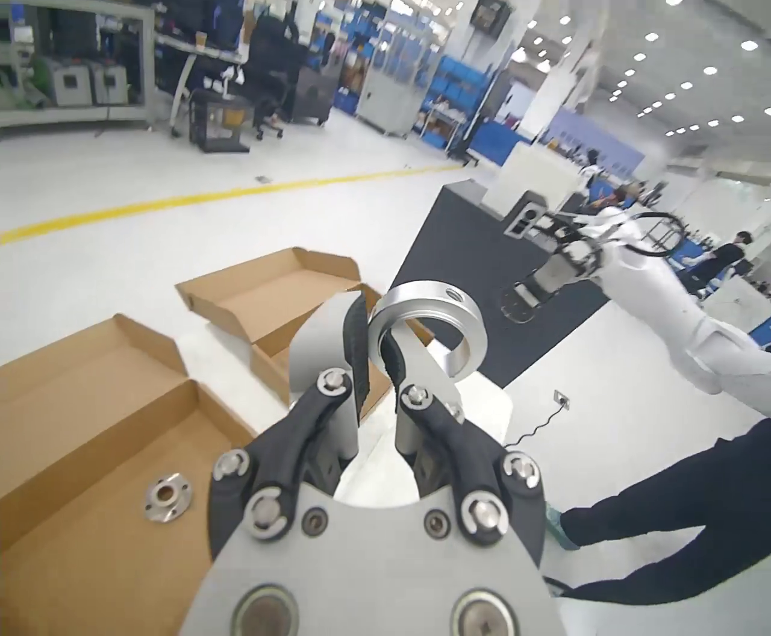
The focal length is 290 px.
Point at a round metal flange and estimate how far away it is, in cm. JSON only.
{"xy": [170, 495], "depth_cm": 34.4}
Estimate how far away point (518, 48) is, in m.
5.362
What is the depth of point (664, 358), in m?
3.167
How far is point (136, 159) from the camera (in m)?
2.020
